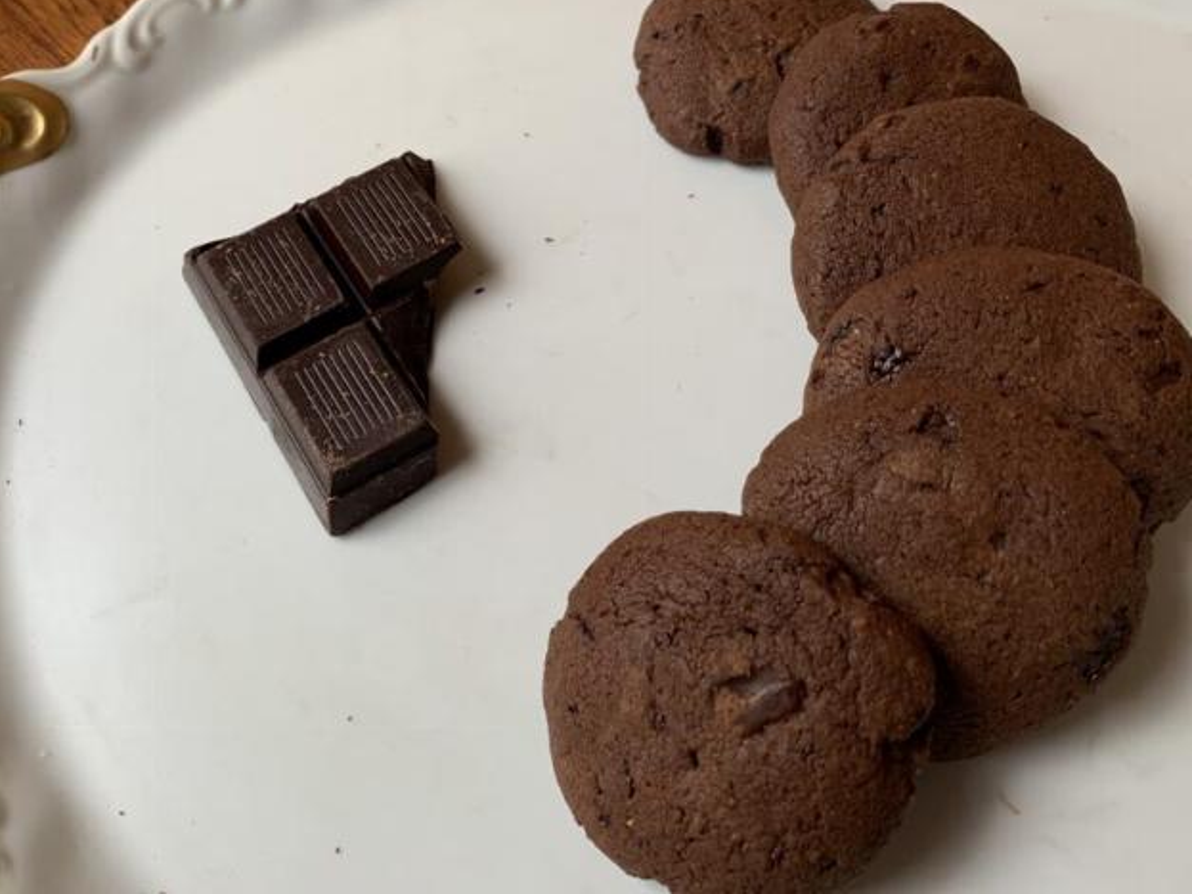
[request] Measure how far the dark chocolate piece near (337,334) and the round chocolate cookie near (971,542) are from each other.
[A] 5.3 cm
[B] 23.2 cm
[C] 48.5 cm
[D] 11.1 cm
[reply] [D] 11.1 cm
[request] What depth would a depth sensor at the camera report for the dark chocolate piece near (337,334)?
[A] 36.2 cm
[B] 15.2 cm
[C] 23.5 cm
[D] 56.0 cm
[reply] [A] 36.2 cm
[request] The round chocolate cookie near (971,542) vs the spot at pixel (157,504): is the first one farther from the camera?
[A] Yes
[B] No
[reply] [B] No
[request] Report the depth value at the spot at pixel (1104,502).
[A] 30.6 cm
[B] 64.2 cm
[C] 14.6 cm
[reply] [A] 30.6 cm
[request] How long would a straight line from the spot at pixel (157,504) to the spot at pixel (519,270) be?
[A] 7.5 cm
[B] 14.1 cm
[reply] [A] 7.5 cm
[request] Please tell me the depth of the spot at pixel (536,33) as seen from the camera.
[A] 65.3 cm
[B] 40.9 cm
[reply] [B] 40.9 cm
